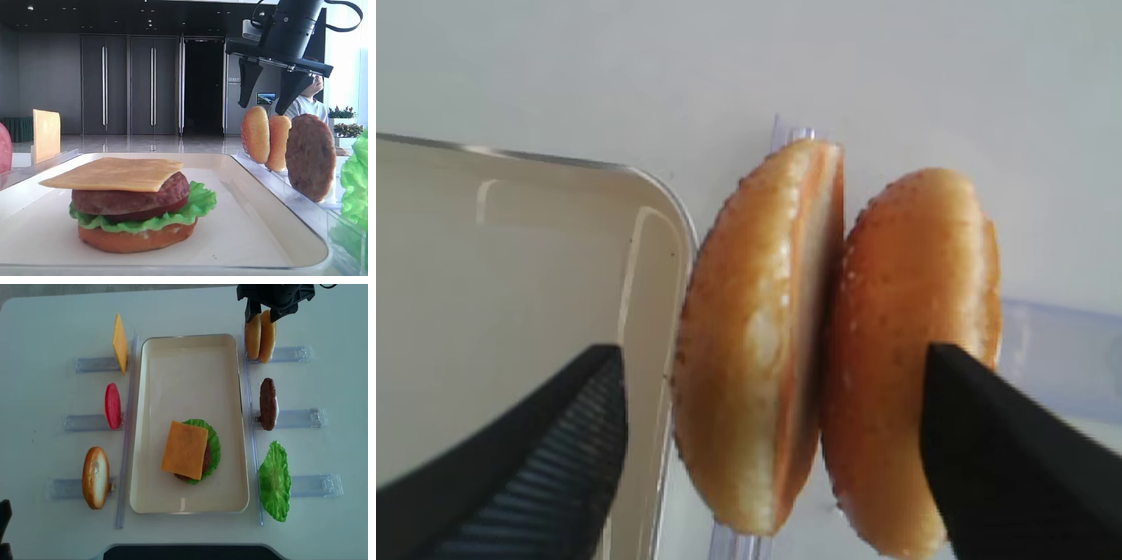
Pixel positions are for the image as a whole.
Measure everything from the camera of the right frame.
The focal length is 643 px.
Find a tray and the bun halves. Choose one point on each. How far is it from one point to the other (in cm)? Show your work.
Tray: at (495, 303), depth ≈ 23.8 cm
Bun halves: at (839, 353), depth ≈ 14.0 cm
Difference across the image ≈ 11.7 cm
Depth difference = 23.8 − 14.0 = 9.8 cm
Straight-line distance = √(difference across the image² + depth difference²) = √(11.7² + 9.8²) = 15.3 cm
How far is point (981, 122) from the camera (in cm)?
20.9
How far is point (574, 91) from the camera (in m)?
0.230
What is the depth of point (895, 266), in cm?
13.0
